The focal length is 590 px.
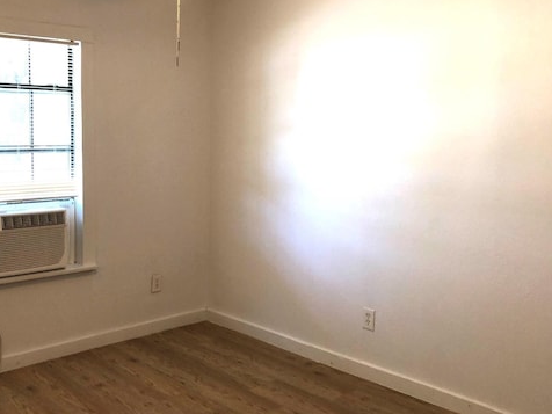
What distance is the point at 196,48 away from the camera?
4.09m

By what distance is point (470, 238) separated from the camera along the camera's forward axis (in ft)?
9.55

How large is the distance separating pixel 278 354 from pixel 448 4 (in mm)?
2276

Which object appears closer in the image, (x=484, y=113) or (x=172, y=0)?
(x=484, y=113)

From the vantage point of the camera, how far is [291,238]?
3775 millimetres

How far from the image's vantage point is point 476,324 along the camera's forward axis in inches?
115

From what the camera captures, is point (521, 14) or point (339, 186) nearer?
point (521, 14)

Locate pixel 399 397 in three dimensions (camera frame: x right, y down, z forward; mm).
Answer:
(653, 1006, 3202)

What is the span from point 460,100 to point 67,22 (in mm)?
2276

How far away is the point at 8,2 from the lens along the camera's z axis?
126 inches

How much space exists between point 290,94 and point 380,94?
2.23ft

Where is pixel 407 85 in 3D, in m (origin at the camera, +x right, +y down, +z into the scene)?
(0.68, -0.63, 3.07)

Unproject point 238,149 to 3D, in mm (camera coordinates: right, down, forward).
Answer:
(-261, -401, 4062)

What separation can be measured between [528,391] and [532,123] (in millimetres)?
1218

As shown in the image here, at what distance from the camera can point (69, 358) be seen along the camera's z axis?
359 cm

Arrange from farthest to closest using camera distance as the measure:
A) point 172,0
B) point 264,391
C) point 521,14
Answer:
point 172,0 → point 264,391 → point 521,14

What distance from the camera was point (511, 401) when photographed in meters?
2.83

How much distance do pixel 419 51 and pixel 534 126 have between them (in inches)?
27.8

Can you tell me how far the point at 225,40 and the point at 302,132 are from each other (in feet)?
3.18

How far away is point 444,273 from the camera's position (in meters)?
3.03

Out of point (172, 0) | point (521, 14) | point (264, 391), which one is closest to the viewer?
point (521, 14)

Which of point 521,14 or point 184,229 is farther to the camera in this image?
point 184,229

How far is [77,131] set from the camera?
3.59 meters
